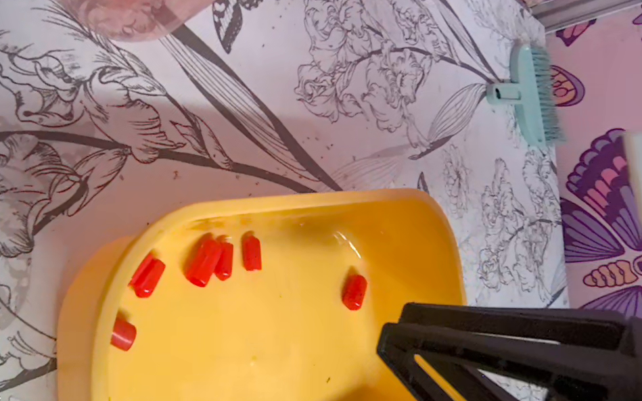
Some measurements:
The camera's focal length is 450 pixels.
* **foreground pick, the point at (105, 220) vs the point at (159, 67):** point at (105, 220)
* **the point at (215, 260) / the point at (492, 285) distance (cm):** 36.1
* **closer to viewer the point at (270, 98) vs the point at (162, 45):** point at (162, 45)
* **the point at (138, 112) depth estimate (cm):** 21.0
